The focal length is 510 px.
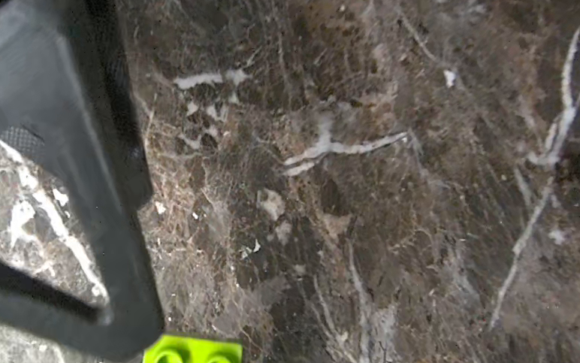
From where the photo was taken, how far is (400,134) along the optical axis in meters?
0.296

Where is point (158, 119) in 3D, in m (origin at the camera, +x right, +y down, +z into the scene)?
(-0.070, -0.031, 0.259)

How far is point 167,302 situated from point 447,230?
0.156 metres

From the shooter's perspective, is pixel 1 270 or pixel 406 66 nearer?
pixel 1 270

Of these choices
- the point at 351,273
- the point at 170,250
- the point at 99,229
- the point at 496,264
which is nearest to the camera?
the point at 99,229

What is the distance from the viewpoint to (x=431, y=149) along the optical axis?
0.987ft

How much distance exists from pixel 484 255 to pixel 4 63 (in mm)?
283

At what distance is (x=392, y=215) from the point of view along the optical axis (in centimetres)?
29.1

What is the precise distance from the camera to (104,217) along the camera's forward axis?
0.298 ft

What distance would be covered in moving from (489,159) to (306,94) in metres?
0.109

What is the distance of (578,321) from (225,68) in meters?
0.234

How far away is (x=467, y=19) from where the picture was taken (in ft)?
1.028

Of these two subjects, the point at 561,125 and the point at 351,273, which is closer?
the point at 351,273

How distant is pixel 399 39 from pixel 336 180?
0.084 metres

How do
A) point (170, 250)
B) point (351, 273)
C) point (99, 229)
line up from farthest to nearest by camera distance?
1. point (351, 273)
2. point (170, 250)
3. point (99, 229)

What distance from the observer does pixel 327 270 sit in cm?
27.9

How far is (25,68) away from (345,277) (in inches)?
9.14

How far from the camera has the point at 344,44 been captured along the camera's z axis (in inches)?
11.46

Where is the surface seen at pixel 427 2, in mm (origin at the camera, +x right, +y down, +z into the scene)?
(75, -96, 307)

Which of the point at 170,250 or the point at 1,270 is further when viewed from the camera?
the point at 170,250

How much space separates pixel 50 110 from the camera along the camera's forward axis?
0.073 metres

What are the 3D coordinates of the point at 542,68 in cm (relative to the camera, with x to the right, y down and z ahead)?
(14.1, -6.2, 32.4)

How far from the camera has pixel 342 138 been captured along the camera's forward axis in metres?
0.286
